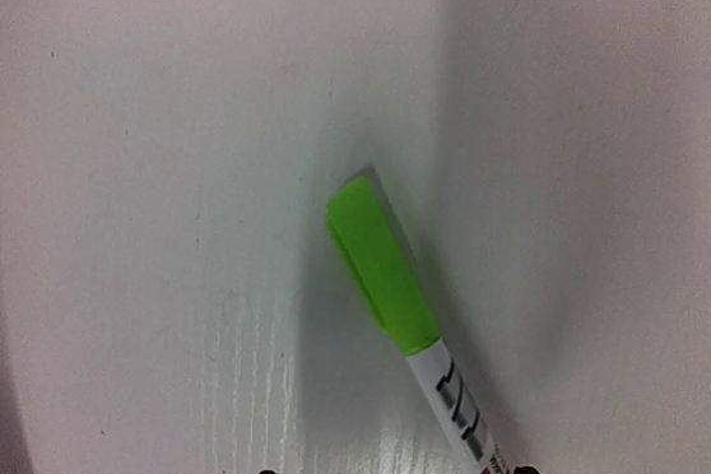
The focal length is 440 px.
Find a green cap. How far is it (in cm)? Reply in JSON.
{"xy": [361, 232], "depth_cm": 10.2}
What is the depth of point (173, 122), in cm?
11.1
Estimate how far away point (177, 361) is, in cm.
12.0
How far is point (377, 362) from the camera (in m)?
0.111
